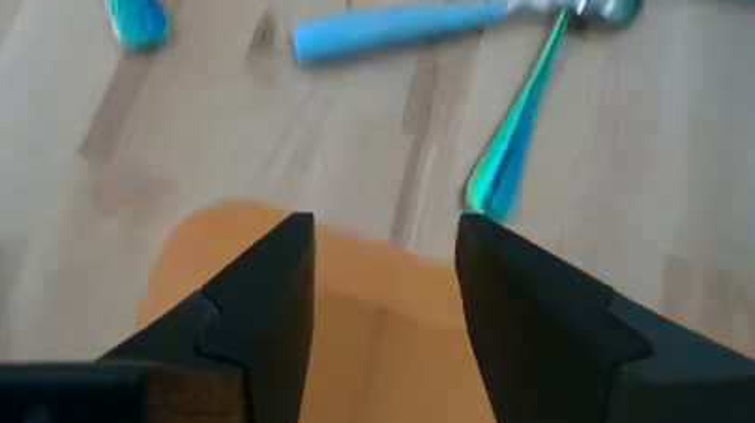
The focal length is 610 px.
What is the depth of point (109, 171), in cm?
21.7
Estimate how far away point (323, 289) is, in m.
0.212
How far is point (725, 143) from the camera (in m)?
0.246
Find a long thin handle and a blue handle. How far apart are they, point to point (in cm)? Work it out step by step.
Long thin handle: at (133, 6), depth: about 23.4 cm
Blue handle: at (334, 36), depth: about 23.2 cm
Difference across the image: about 7.8 cm
Depth difference = 23.4 - 23.2 = 0.2 cm
Total distance = sqrt(difference across the image^2 + depth difference^2) = sqrt(7.8^2 + 0.2^2) = 7.8 cm
